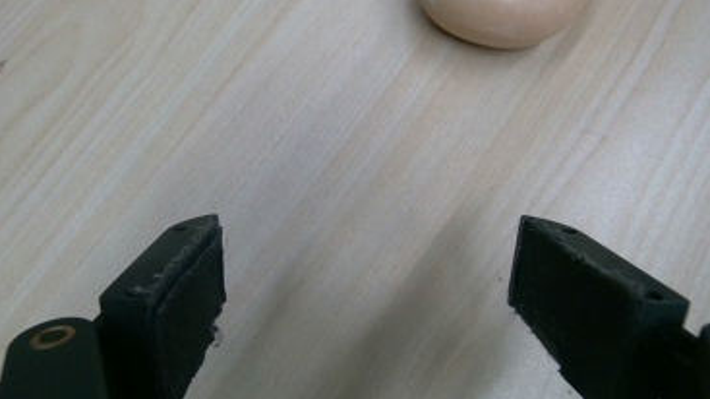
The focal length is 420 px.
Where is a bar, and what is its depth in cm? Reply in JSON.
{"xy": [505, 12], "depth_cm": 12.3}
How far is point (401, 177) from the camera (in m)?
0.136
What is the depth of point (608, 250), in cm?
7.7
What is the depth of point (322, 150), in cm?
13.9
